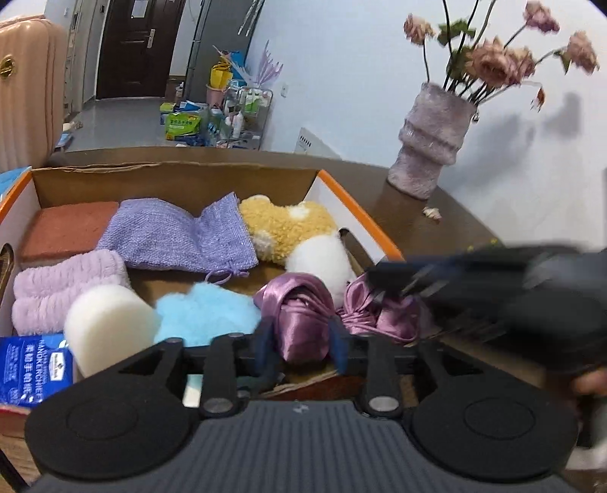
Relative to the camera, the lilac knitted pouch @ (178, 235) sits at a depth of 21.4 centimeters.
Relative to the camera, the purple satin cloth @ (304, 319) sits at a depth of 14.6 centimeters.
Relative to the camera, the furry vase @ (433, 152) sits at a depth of 48.8 centimeters.
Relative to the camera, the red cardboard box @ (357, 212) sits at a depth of 26.5 centimeters.
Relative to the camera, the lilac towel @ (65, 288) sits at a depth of 13.8 centimeters.
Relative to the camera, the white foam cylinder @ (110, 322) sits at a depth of 11.9 centimeters.
